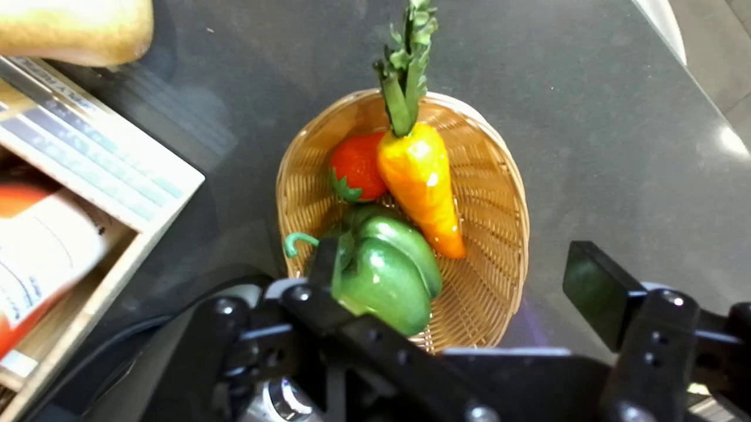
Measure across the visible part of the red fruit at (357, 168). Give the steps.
True size: about 4.2 cm
Endpoints: (356, 135), (359, 201)
Size in the image = sqrt((359 - 356)^2 + (201 - 135)^2) = 66 px
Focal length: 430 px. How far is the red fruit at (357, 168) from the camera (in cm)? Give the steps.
Distance from the camera = focal length * true size / size in the image = 430 * 4.2 / 66 = 27.4 cm
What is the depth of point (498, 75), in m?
0.289
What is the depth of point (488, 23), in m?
0.274
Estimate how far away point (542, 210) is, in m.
0.338
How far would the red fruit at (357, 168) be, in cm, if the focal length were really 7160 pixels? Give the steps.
Distance from the camera = focal length * true size / size in the image = 7160 * 4.2 / 66 = 455.6 cm
